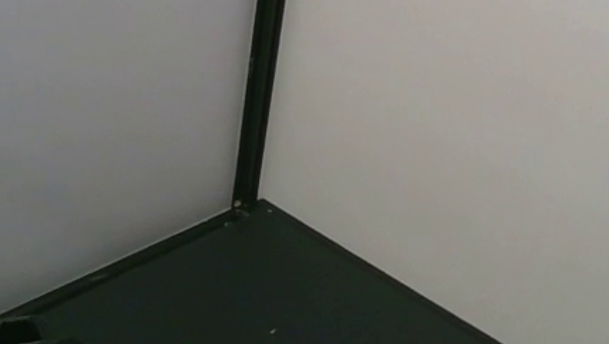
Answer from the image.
Operator: How far off is the point at (384, 272) from whoever took this picture?
Robot: 87.5 cm.
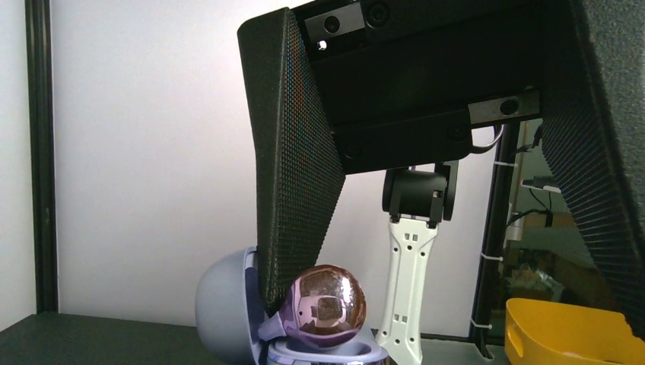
Operator: How far off is the point at (14, 100) from whoever took this picture?
Robot: 68.1 cm.
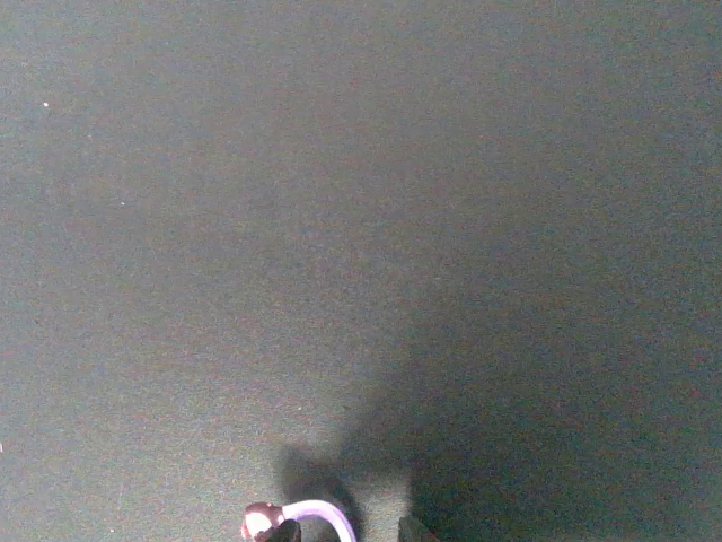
Operator: How far off is the point at (218, 453) from whoever took this picture?
Robot: 12.7 cm.
